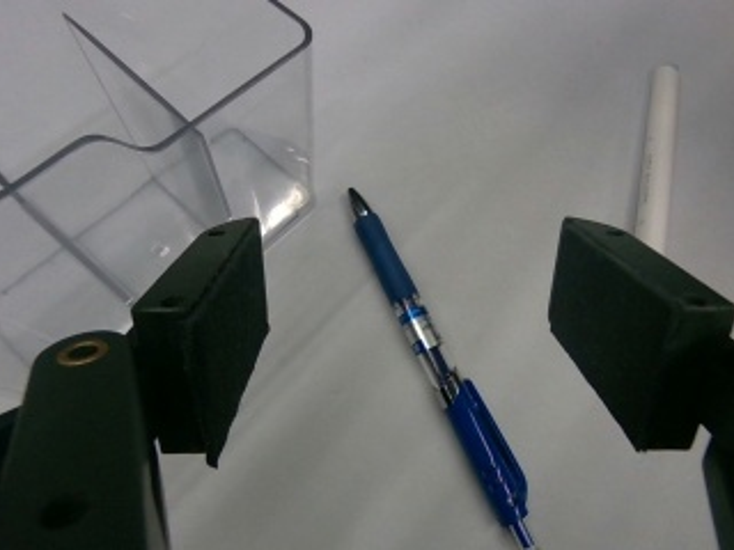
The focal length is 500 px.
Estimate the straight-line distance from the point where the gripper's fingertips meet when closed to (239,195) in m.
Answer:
0.079

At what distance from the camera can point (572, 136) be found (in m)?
0.238

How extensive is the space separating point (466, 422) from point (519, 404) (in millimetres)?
26

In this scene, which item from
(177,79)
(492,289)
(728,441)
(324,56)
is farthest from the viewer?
(324,56)

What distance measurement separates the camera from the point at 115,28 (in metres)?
0.236

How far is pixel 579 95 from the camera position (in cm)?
24.8

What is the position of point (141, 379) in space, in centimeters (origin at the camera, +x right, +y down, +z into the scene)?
(-3.2, 1.5, 7.2)

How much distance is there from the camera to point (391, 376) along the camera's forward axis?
19.0 cm

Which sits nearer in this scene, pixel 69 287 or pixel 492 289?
pixel 69 287

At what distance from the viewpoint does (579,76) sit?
0.253 m

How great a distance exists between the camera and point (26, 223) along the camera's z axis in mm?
104

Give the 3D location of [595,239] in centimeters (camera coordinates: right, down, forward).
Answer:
(4.3, -0.7, 9.4)

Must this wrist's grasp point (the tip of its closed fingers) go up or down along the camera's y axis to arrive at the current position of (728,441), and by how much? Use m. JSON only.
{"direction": "down", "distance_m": 0.022}

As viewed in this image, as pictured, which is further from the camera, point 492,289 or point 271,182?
point 492,289

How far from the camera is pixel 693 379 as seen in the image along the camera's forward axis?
7.5cm

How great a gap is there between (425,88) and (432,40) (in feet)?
0.107

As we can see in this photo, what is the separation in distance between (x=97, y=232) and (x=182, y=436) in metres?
0.068

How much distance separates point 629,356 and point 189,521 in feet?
0.497

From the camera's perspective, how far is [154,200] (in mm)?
130

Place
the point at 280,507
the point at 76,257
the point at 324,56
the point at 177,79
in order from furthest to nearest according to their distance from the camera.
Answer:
1. the point at 324,56
2. the point at 177,79
3. the point at 280,507
4. the point at 76,257

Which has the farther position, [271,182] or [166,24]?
[166,24]

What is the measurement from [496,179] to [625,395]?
15.7 centimetres

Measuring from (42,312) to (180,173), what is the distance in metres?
0.053

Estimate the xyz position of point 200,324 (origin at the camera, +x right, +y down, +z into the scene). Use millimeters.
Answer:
(-25, 7, 76)

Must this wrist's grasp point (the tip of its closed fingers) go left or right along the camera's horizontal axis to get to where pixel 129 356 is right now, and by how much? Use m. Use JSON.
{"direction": "left", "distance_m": 0.046}

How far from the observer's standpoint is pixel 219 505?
0.559ft

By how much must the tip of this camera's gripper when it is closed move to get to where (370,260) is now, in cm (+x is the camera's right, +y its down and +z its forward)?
(-1.0, -0.8, 9.6)
